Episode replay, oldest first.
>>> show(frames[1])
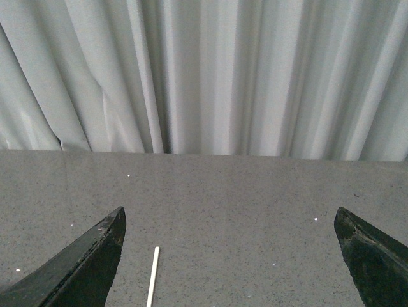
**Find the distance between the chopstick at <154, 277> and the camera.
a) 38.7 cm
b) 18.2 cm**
a

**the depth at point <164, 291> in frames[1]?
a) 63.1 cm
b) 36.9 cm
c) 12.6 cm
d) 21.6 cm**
b

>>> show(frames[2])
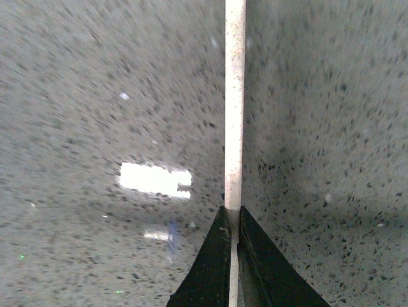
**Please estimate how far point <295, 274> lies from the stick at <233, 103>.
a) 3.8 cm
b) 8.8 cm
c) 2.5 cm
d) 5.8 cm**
d

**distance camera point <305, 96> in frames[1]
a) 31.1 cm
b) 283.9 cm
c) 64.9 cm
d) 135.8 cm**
c

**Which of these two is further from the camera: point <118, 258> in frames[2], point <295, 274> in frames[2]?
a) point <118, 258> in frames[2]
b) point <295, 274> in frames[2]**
a

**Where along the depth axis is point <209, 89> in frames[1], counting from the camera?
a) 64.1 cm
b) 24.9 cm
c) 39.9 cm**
a

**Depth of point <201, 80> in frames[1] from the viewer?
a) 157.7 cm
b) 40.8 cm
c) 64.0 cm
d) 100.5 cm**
c

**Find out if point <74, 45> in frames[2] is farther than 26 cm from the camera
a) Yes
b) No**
b

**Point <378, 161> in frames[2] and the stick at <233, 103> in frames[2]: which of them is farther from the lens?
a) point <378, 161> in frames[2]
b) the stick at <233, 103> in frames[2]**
a

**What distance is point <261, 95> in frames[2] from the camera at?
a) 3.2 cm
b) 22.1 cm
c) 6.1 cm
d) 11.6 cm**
d

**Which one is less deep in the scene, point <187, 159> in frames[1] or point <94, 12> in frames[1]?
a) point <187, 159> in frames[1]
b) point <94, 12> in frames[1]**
b

